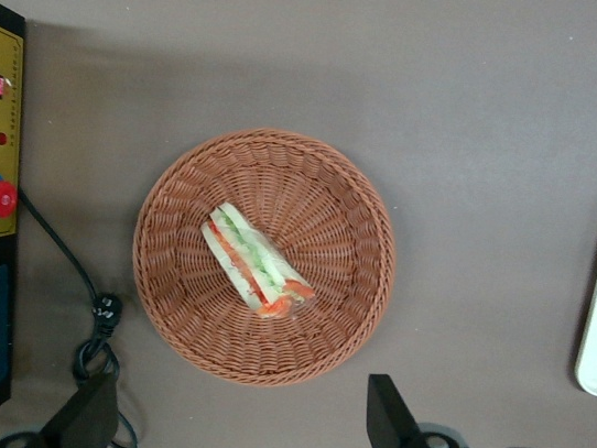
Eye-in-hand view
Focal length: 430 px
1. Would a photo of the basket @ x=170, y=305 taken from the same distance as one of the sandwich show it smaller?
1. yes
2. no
2
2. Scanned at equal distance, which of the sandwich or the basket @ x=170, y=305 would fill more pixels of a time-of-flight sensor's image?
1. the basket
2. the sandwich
1
